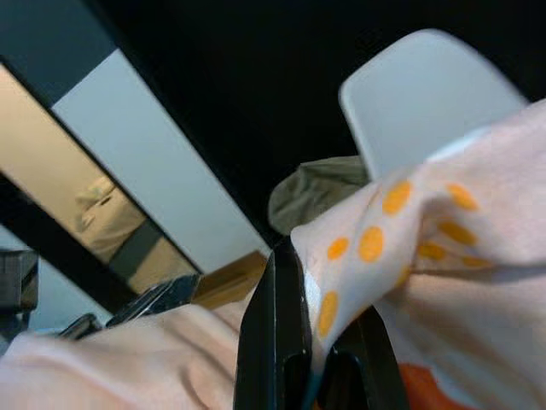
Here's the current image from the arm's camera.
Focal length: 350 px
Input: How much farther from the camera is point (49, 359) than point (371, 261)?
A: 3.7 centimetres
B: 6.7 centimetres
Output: A
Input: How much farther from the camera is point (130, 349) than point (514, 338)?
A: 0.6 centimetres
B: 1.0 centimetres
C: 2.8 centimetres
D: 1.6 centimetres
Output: C
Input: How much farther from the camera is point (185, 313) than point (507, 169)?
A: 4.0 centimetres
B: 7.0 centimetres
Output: B
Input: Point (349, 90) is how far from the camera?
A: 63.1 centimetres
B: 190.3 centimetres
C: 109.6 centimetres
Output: A
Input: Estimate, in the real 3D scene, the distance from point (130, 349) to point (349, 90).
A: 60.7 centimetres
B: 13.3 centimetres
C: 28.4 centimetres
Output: A
